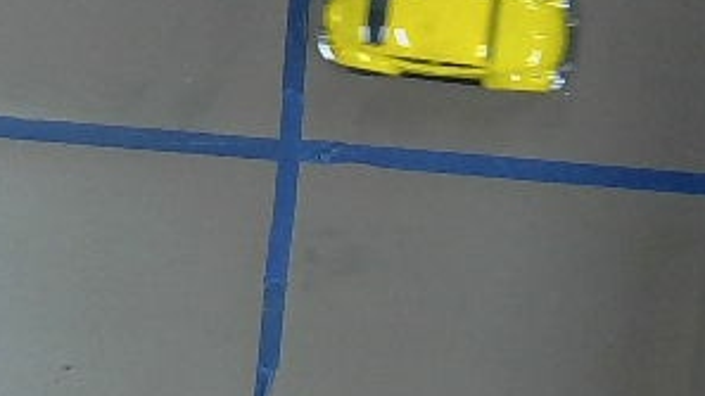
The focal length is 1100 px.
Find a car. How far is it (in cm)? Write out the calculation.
Location: (392, 20)
Opposite edges: (323, 15), (571, 41)
Apparent span = sqrt((571 - 323)^2 + (41 - 15)^2) = 249 px
Real span ≈ 11.2 cm
Distance = focal length * real span / apparent span = 1100 * 11.2 / 249 = 49.5 cm
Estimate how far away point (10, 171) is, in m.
0.507
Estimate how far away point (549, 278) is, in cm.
51.1
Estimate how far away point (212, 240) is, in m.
0.509
